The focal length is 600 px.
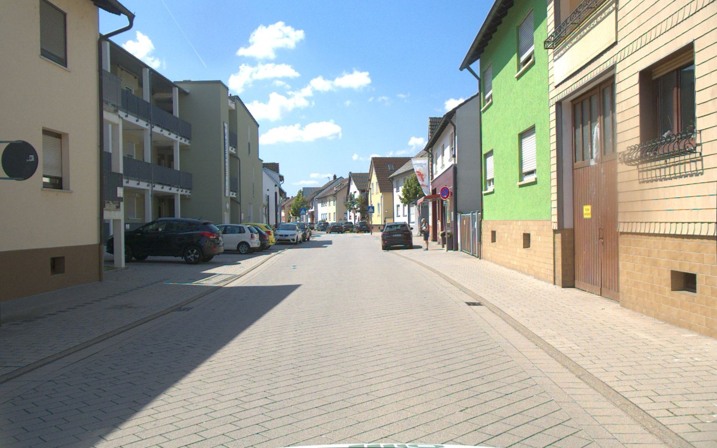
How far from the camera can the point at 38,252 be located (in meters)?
13.3

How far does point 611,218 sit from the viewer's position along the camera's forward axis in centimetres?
1140

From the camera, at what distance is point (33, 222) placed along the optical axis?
43.1 feet

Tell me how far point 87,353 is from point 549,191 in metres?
10.5

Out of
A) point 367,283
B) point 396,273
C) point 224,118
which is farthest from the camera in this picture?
point 224,118

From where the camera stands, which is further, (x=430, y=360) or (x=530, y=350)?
(x=530, y=350)

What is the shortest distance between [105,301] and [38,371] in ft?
20.1

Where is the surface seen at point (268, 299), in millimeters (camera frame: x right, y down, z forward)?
(-2045, 1604, 12861)

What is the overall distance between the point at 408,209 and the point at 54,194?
56.1 m

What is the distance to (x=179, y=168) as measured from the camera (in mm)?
36820

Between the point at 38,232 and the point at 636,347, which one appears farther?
the point at 38,232

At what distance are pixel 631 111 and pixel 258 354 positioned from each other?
676 centimetres

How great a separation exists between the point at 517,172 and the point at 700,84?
9.76m

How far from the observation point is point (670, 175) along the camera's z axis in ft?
27.4

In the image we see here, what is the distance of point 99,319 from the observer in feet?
34.2

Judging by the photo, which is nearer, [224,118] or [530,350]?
[530,350]

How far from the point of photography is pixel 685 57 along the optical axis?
27.2 ft

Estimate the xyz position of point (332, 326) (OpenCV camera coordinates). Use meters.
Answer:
(-0.49, 1.53, 9.18)

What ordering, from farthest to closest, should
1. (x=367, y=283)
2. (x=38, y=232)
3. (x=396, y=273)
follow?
(x=396, y=273)
(x=367, y=283)
(x=38, y=232)

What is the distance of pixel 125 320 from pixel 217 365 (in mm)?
4292

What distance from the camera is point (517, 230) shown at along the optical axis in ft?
56.8

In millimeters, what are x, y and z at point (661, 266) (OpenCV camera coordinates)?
(4308, 634, 8732)

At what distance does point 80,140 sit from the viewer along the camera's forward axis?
605 inches
